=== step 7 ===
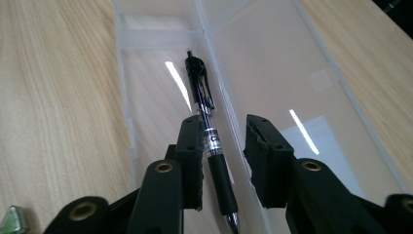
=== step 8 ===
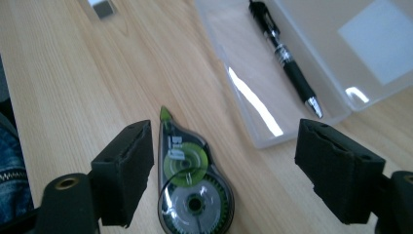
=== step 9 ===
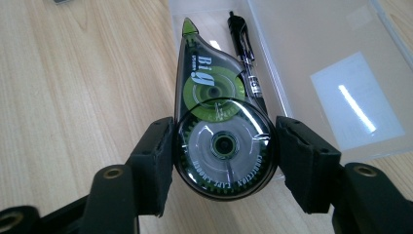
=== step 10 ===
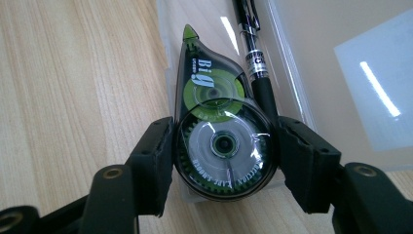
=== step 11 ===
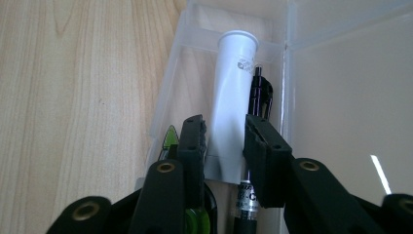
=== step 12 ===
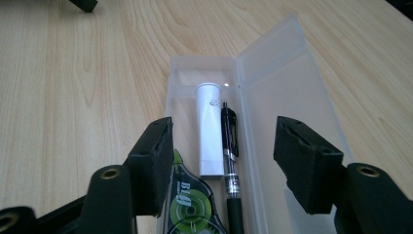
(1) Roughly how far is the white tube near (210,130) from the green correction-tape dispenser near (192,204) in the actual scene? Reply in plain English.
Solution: The distance from the white tube near (210,130) to the green correction-tape dispenser near (192,204) is 63 millimeters.
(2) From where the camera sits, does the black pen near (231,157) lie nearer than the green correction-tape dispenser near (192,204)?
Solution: no
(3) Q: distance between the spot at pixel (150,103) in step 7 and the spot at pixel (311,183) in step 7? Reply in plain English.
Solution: In the real scene, the spot at pixel (150,103) in step 7 and the spot at pixel (311,183) in step 7 are separated by 127 millimeters, point to point.
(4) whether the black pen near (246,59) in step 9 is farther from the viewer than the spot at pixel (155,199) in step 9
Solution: yes
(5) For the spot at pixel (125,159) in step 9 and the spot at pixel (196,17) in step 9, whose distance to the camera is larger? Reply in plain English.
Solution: As for the spot at pixel (125,159) in step 9 and the spot at pixel (196,17) in step 9, the farther away is the spot at pixel (196,17) in step 9.
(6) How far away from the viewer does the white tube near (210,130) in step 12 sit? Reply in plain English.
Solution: The z-distance from the camera to the white tube near (210,130) in step 12 is 187 millimeters.
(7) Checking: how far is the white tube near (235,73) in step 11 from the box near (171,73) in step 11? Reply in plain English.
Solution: Between the white tube near (235,73) in step 11 and the box near (171,73) in step 11, the distance is 47 millimeters.
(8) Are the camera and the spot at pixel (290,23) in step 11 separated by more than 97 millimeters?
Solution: yes
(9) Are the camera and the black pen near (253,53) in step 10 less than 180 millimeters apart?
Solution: yes
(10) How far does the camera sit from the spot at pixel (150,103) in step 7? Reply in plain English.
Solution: Along the camera's viewing axis, the spot at pixel (150,103) in step 7 is 163 millimeters out.
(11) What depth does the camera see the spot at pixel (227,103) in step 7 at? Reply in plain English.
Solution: The estimated depth of the spot at pixel (227,103) in step 7 from the camera is 176 millimeters.
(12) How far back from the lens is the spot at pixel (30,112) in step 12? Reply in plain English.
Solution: The spot at pixel (30,112) in step 12 appears at a camera distance of 207 millimeters.
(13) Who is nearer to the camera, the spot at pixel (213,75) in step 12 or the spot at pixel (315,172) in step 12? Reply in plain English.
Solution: Of the spot at pixel (213,75) in step 12 and the spot at pixel (315,172) in step 12, the lower depth value goes to the spot at pixel (315,172) in step 12.
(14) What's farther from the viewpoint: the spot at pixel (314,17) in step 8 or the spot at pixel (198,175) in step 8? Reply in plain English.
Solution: Seen from the camera, of the spot at pixel (314,17) in step 8 and the spot at pixel (198,175) in step 8 the further one is the spot at pixel (314,17) in step 8.
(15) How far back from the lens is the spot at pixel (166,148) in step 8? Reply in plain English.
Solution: The camera depth at the spot at pixel (166,148) in step 8 is 153 millimeters.
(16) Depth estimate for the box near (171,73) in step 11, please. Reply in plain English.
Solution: Relative to the camera, the box near (171,73) in step 11 sits at a depth of 145 millimeters.
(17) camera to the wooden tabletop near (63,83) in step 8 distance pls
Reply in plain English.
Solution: The distance between the camera and the wooden tabletop near (63,83) in step 8 comes out to 202 millimeters.
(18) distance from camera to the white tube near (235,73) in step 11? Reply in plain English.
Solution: Seen from the camera, the white tube near (235,73) in step 11 lies at a depth of 124 millimeters.
